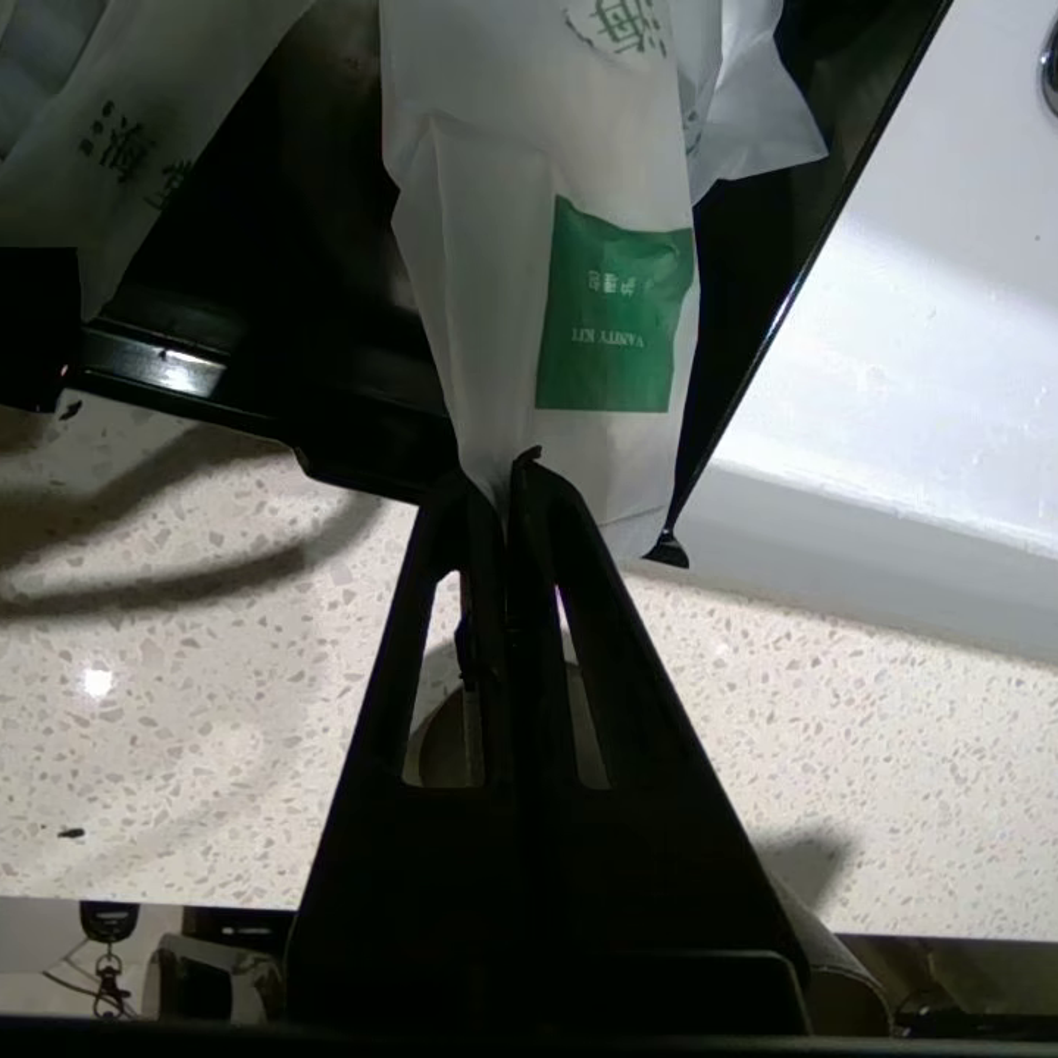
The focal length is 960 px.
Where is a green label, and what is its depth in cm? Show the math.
Location: (617, 269)
Edges: (605, 410), (625, 229)
Apparent size = √((625 - 605)² + (410 - 229)²) = 182 px
True size ≈ 2.7 cm
Distance = focal length × true size / apparent size = 960 × 2.7 / 182 = 14.2 cm
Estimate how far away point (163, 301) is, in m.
0.193
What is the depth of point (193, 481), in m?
0.221
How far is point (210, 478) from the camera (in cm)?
22.1
